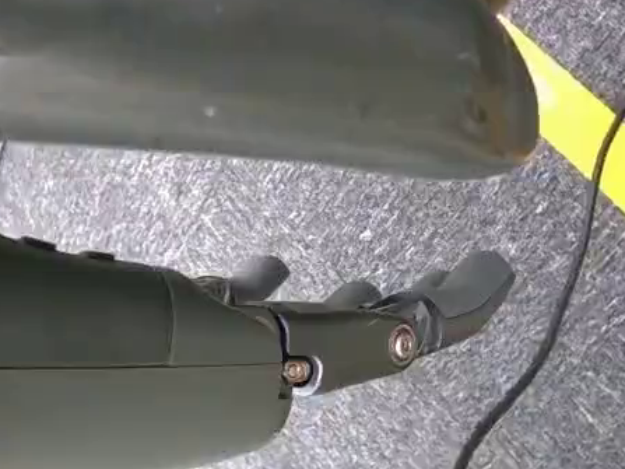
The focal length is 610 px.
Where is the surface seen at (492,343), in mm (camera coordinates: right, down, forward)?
(179, 108, 589)

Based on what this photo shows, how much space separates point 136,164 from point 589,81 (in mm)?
620

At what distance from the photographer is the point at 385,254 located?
0.65 metres

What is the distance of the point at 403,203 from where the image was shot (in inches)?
24.85

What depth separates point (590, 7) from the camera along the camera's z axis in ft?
1.62

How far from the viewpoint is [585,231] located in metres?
0.52

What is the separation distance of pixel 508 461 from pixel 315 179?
1.192ft

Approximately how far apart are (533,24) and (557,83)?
0.06 meters

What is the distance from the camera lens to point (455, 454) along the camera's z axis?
0.63 m

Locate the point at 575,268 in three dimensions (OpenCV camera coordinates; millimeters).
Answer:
(237, 30, 531)

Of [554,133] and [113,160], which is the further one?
[113,160]

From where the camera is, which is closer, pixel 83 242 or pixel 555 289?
pixel 555 289

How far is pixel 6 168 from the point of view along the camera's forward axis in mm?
1105

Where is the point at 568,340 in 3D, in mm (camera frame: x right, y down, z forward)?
(236, 98, 545)

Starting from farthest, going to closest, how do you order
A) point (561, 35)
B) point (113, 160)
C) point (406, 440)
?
point (113, 160) → point (406, 440) → point (561, 35)

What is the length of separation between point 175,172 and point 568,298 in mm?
532

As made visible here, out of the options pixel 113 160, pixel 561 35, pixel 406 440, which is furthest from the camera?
pixel 113 160

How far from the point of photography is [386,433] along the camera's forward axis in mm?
681

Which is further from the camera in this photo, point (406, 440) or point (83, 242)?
point (83, 242)

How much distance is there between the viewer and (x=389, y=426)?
26.60 inches

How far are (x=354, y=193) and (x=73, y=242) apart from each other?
55.8 centimetres

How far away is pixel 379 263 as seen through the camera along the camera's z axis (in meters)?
0.66

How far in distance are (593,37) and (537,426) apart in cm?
36.2
